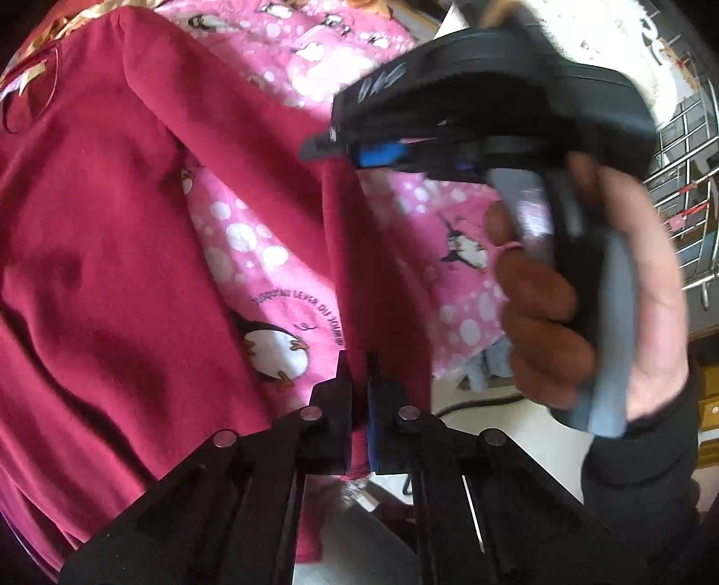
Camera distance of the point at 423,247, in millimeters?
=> Depth: 206 millimeters.
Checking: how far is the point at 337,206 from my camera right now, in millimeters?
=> It's roughly 156 millimeters from the lens.
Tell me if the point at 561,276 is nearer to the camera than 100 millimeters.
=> yes
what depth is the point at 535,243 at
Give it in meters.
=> Its depth is about 0.079 meters.
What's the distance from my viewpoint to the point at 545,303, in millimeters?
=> Close to 74 millimeters.
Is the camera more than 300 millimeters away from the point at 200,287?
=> no
